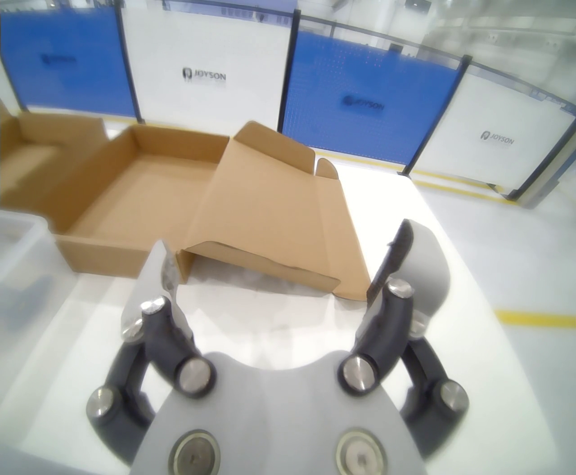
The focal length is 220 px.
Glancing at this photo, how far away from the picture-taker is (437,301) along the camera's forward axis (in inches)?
2.94

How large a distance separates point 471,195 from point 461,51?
4.971 ft

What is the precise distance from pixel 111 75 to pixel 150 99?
392 mm

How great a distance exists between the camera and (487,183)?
8.313 ft

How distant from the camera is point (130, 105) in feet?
7.14

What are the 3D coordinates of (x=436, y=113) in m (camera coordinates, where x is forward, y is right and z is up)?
(2.022, 1.540, 1.164)

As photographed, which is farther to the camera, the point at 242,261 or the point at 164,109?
the point at 164,109

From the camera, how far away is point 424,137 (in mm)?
2201

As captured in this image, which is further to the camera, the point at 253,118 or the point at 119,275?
the point at 253,118

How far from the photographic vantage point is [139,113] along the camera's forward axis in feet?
7.28

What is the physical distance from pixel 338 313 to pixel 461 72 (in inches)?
103.58

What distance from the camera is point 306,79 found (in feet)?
6.25

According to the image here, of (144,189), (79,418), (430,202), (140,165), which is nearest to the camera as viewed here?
(79,418)

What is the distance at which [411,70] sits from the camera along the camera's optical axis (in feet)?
5.89

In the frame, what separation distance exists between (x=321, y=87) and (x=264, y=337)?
2.26 metres

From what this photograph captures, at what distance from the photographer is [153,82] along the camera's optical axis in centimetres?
201.4

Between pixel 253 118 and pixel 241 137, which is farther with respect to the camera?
pixel 253 118

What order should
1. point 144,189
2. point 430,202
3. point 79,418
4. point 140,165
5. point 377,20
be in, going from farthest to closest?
point 430,202
point 377,20
point 140,165
point 144,189
point 79,418

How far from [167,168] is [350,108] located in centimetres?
211.7

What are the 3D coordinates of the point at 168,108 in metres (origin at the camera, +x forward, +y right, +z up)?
(2.181, -1.162, 1.264)

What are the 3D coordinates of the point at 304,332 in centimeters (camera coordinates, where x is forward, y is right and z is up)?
(26.6, 2.9, -12.6)

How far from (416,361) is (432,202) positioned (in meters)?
2.60

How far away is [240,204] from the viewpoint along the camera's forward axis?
330mm
